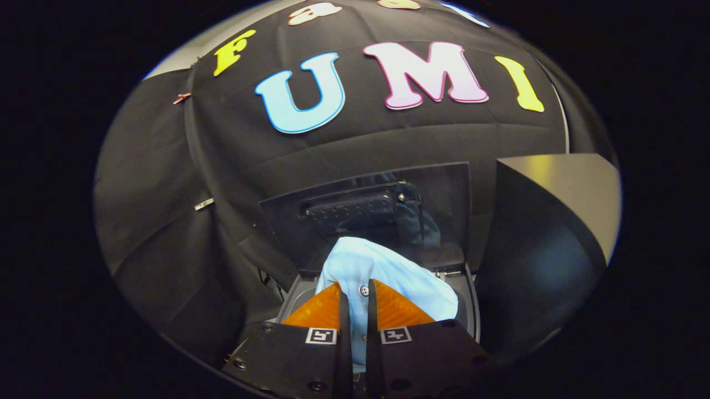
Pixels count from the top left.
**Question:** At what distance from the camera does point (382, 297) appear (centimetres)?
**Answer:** I'd say 10.6 cm.

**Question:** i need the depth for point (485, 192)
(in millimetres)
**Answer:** About 544 mm from the camera.

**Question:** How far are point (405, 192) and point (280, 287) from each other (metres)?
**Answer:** Looks like 1.279 m.

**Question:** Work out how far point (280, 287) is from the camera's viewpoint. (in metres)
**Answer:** It's about 1.105 m away.

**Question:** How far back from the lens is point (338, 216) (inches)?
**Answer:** Its depth is about 10.7 in.

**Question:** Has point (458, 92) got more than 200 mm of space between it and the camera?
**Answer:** Yep

